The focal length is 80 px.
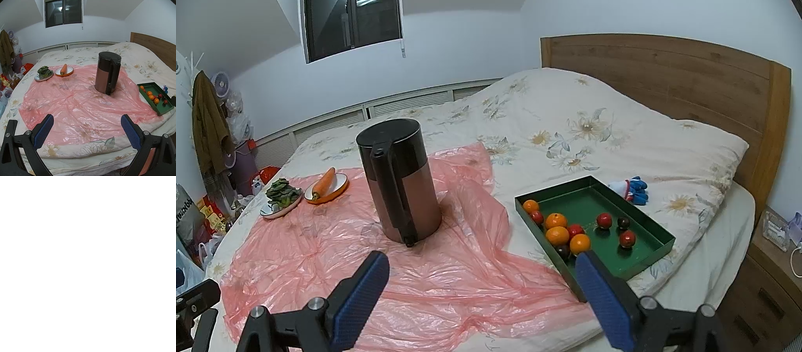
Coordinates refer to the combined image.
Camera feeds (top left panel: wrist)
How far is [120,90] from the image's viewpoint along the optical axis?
0.528 m

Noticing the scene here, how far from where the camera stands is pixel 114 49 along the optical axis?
4.104ft

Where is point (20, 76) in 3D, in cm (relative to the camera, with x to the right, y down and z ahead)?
(-147.6, -27.6, 137.1)

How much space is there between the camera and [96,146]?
24.8 centimetres

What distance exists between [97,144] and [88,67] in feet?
2.212

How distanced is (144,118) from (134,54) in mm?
946

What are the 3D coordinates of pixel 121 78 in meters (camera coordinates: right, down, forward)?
(0.246, -0.071, 0.569)

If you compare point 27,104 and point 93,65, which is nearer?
point 27,104

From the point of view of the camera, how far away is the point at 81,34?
1800 mm

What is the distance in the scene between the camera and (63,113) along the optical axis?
37.5 centimetres

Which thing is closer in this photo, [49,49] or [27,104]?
[27,104]

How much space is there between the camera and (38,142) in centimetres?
6.0

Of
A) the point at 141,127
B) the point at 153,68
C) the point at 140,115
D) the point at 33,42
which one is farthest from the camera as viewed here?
the point at 33,42

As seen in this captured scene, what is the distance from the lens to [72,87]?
1.797ft

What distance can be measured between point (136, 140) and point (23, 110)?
535mm

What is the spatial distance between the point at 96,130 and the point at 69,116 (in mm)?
141

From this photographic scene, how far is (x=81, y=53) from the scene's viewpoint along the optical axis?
4.041 feet
